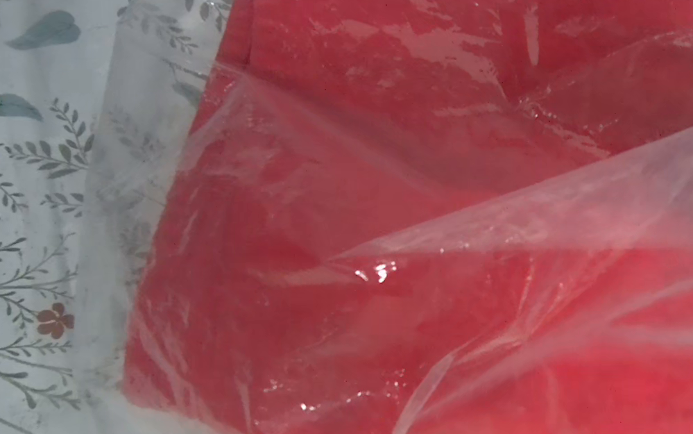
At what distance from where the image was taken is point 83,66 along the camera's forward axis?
27.5 centimetres

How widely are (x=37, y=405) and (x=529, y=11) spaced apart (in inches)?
11.21

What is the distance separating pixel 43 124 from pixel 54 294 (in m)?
0.077

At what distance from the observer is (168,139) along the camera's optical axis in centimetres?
25.7

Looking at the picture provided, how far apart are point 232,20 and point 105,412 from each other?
18.0cm

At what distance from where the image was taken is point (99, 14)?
28.4 centimetres

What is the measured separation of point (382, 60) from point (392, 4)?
0.104 feet

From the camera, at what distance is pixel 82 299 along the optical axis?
0.236m

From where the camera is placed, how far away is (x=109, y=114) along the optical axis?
0.265 metres

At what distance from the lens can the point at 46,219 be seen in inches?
9.86

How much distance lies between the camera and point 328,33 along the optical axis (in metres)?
0.258

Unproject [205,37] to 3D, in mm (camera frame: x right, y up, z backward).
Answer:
(-65, 82, -274)

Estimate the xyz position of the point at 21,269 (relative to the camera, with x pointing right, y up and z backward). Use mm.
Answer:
(-135, -24, -244)

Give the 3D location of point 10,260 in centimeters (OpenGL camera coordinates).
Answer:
(-13.9, -2.1, -24.6)

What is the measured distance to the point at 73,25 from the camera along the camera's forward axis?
0.284 m

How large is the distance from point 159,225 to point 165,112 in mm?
61

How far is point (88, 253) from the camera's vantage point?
0.796 ft

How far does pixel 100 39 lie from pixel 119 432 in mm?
177
